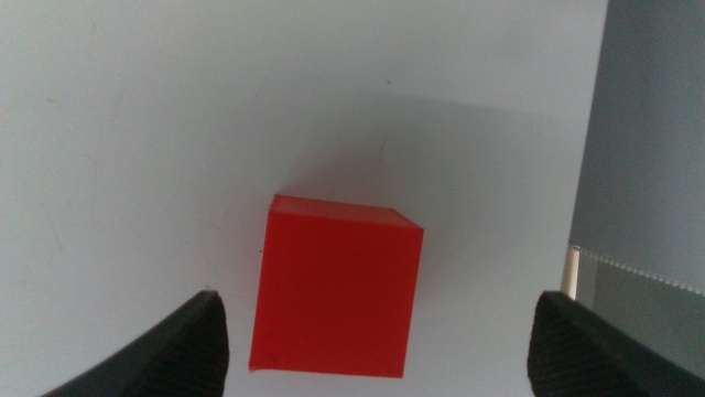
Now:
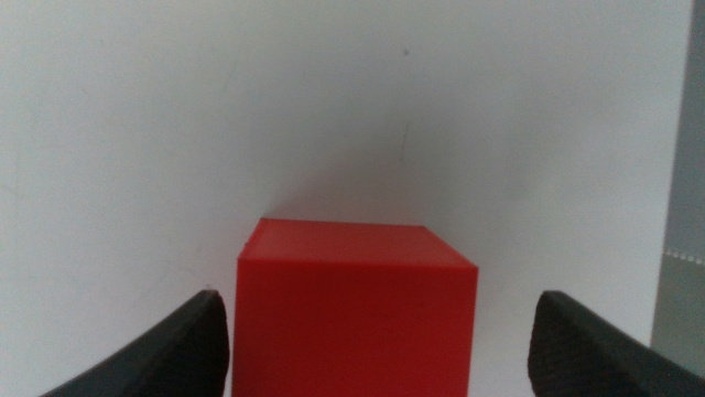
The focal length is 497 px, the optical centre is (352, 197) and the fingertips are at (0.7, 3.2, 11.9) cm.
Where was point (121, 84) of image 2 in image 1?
[180, 89]
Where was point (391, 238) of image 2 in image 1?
[369, 212]
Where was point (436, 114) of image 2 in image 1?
[407, 128]
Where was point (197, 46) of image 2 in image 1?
[238, 66]
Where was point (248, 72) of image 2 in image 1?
[273, 87]
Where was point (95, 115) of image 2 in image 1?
[159, 110]
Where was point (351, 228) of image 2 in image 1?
[341, 205]
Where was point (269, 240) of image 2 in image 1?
[286, 204]
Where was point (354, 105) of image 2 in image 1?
[348, 117]
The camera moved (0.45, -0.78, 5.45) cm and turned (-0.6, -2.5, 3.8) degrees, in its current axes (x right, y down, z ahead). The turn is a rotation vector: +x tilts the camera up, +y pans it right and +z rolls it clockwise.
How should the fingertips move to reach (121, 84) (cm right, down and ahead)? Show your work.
Same point in image 1: (180, 89)
Lens distortion: small
Corrected for the turn = (180, 89) rotated by (0.6, 2.5, -3.8) degrees = (197, 96)
Disparity in x = 197 - 121 = 76 px
Pixels from centre = 197 - 352 = -155 px
Depth = (focal length * move right - pixels from centre * move ahead) / disparity = (497 * 0.45 - (-155) * 5.45) / 76 = (223.65 - (-844.75)) / 76 = 1068.4 / 76 = 14.1 cm
Right of the camera = (x - centre x) * depth / focal length = (121 - 352) * 14.1 / 497 = -6.6 cm
Down from the camera = (y - centre y) * depth / focal length = (84 - 197) * 14.1 / 497 = -3.2 cm
Offset = (right, down, depth) - fingertips = (-6.6, -3.2, 14.1) - (0.7, 3.2, 11.9) = (-7.3, -6.4, 2.2) cm
If I closed now, would that point be between the fingertips? no
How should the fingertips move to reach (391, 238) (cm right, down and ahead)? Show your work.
Same point in image 1: (369, 212)
Lens distortion: small
Corrected for the turn = (369, 212) rotated by (0.6, 2.5, -3.8) degrees = (392, 205)
Disparity in y = 205 - 238 = -33 px
Pixels from centre = 205 - 197 = 8 px
Depth = (focal length * move down - pixels from centre * move ahead) / disparity = (497 * (-0.78) - 8 * 5.45) / (-33) = (-387.66 - 43.6) / (-33) = -431.26 / (-33) = 13.1 cm
Right of the camera = (x - centre x) * depth / focal length = (391 - 352) * 13.1 / 497 = 1.0 cm
Down from the camera = (y - centre y) * depth / focal length = (238 - 197) * 13.1 / 497 = 1.1 cm
Offset = (right, down, depth) - fingertips = (1.0, 1.1, 13.1) - (0.7, 3.2, 11.9) = (0.3, -2.1, 1.2) cm
If I closed now, would that point be between the fingertips? no
